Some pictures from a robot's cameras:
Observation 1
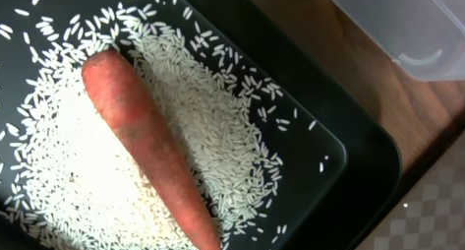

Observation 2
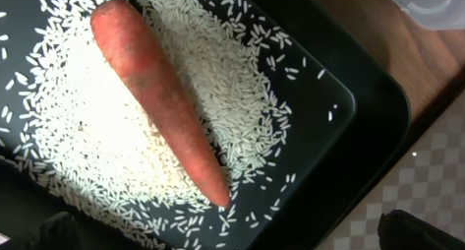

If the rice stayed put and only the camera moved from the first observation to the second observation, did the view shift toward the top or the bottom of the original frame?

the bottom

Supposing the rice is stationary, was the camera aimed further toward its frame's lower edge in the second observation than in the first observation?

yes

